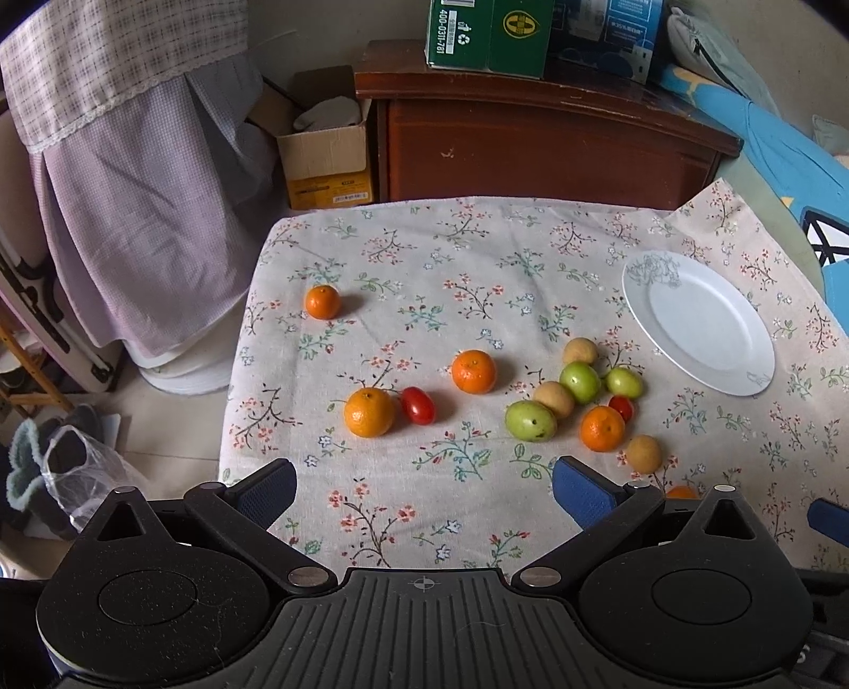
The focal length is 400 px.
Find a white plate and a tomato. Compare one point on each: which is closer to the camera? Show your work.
White plate: pixel (688, 309), depth ~ 35.9 cm
Tomato: pixel (417, 405), depth ~ 26.7 cm
Depths: 26.7 < 35.9
Closer: tomato
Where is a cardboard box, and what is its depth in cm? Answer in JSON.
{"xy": [502, 36], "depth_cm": 27.3}
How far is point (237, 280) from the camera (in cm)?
53.9
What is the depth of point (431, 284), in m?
0.365
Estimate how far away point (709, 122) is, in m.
0.345
